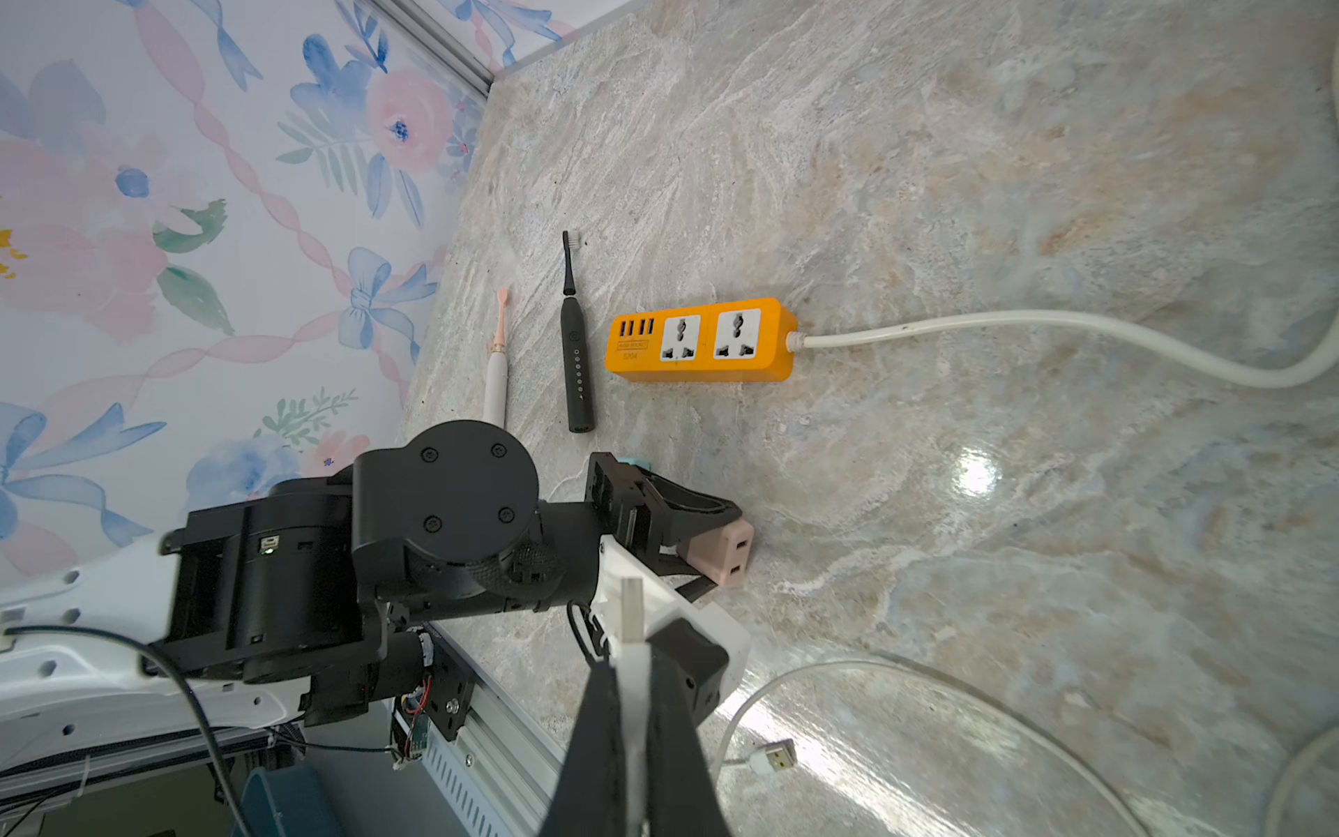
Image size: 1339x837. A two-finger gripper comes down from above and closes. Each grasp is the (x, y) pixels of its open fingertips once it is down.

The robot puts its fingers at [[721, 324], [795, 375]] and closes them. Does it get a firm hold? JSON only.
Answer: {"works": false, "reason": "finger_hits_object"}

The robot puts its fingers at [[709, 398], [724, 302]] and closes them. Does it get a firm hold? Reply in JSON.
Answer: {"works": true}

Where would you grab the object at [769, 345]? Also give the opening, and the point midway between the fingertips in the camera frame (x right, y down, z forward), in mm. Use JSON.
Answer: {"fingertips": [[703, 299], [717, 404]], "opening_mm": 87, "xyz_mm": [55, -52, 378]}

